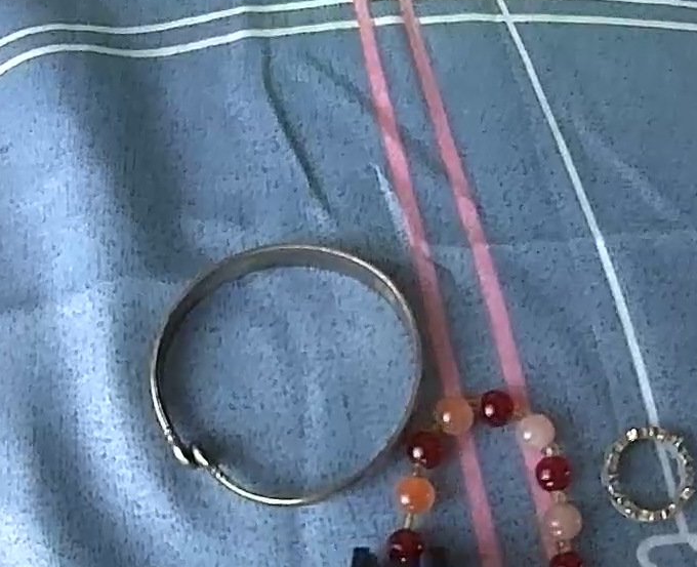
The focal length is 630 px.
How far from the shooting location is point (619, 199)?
0.515 feet

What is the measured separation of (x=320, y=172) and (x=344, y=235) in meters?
0.02

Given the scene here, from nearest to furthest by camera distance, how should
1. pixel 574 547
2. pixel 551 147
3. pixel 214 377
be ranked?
pixel 574 547, pixel 214 377, pixel 551 147

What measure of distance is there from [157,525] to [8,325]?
0.225 feet

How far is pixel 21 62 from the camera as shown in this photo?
0.614ft

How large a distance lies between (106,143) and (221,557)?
0.385 feet

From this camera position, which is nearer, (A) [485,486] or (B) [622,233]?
(A) [485,486]

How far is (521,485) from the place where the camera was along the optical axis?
0.13 metres

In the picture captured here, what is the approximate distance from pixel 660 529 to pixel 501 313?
6.2 cm

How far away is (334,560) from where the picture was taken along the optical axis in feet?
0.40

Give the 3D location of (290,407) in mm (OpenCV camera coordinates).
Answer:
(-13, 27, 137)

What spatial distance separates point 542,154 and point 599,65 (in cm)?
4.5

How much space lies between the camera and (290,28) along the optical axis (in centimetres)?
18.9

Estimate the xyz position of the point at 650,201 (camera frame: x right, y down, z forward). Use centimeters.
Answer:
(8.0, -2.5, 15.6)

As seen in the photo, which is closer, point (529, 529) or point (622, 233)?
point (529, 529)

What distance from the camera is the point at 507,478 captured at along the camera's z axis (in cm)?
12.8

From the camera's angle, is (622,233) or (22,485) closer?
(22,485)

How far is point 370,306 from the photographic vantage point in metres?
0.15

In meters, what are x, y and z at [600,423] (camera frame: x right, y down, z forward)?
(0.057, 0.030, 0.132)

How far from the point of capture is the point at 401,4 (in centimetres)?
19.2

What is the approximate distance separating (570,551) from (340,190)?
0.10m

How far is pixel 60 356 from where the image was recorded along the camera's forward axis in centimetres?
14.5

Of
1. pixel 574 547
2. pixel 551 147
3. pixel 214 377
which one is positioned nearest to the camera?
pixel 574 547
